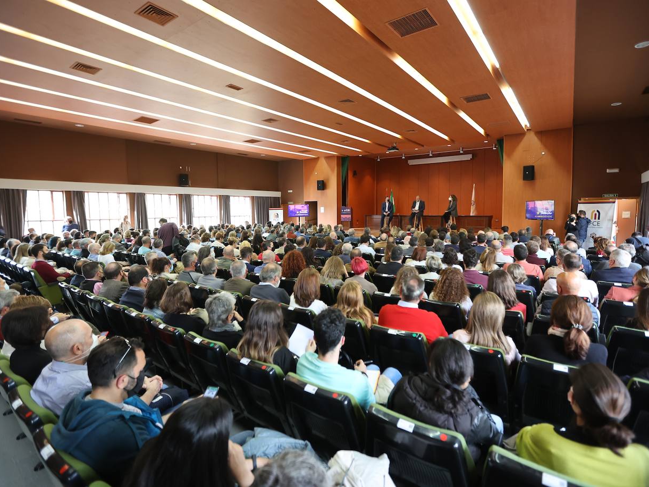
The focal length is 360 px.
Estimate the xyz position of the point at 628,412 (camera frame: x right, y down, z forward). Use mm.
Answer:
(1112, 620, 1288)

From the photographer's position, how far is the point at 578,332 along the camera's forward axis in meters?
2.14

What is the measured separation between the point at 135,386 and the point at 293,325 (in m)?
1.51

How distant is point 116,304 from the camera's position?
359 cm

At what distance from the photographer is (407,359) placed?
273cm

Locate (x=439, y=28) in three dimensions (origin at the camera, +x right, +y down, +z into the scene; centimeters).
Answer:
(176, -328, 547)

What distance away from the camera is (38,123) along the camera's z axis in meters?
12.8

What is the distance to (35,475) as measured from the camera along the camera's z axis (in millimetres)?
2256

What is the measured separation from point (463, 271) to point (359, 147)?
41.5 feet

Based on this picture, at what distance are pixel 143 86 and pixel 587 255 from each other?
10195 mm

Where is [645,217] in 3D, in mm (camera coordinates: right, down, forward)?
(9669, -775, 10566)

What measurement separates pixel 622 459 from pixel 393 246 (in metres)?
4.56

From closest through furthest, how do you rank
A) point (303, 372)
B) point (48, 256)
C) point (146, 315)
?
point (303, 372) < point (146, 315) < point (48, 256)

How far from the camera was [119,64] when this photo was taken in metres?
6.84

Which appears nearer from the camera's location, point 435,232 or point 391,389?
point 391,389

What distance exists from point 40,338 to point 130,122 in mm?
11130

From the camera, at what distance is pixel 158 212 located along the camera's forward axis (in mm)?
17228

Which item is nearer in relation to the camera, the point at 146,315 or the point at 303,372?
the point at 303,372

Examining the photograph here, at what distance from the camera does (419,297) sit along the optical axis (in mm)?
3083

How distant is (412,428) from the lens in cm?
140

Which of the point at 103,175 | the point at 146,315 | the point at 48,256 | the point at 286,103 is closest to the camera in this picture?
the point at 146,315

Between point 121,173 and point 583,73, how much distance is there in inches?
650

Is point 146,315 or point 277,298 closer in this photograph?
point 146,315
